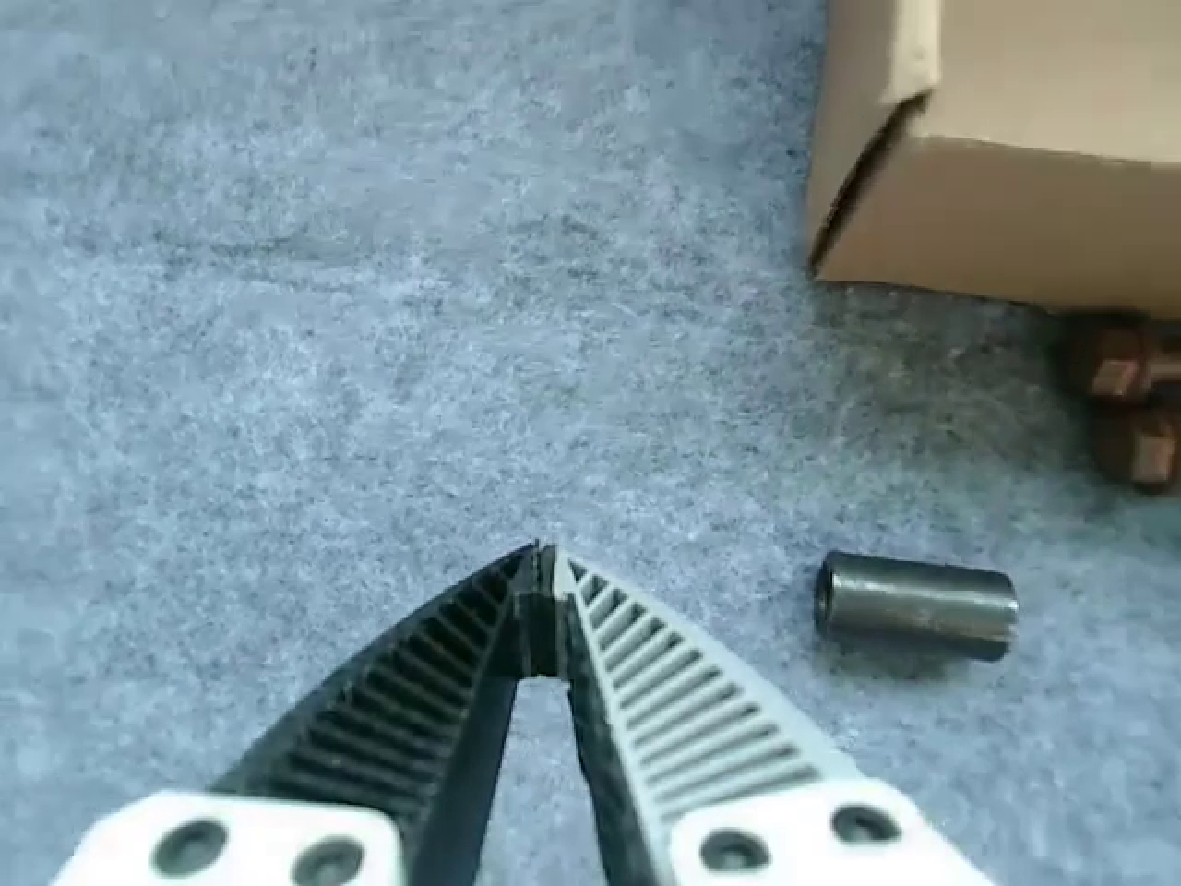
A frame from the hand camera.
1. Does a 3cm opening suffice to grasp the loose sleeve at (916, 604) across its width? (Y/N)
Y
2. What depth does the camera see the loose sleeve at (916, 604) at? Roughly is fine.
About 0.16m
